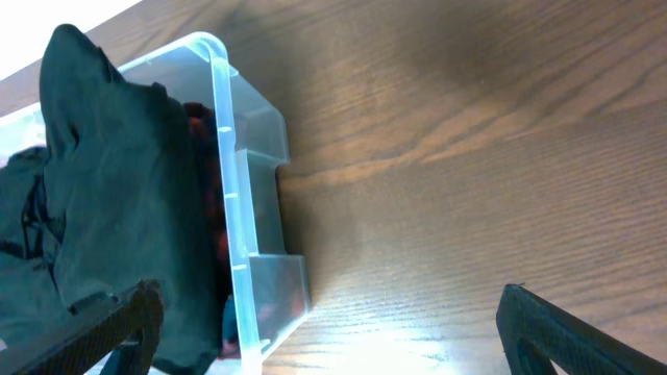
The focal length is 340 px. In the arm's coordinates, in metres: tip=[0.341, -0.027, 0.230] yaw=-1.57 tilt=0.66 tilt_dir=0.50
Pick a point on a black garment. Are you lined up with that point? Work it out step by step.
Black garment: pixel (109, 186)
Where the gripper would land if lowered vertically: (421, 256)
Error right in the picture ≈ -0.194 m
Error up in the picture ≈ 0.053 m
Picture right, in the arm's axes = (cos(yaw), sin(yaw)) = (cos(-1.57), sin(-1.57)) = (0.001, -1.000)
Picture up, in the arm's axes = (-sin(yaw), cos(yaw)) = (1.000, 0.001)
Move = error right × picture right + error up × picture up = -0.194 × (0.001, -1.000) + 0.053 × (1.000, 0.001) = (0.053, 0.194) m
New position = tip + move = (0.341, -0.027) + (0.053, 0.194) = (0.394, 0.167) m
Distance to move = √(0.053² + 0.194²) = 0.201 m
Lined up (within 0.02 m)? 0.201 ≥ 0.02, so no
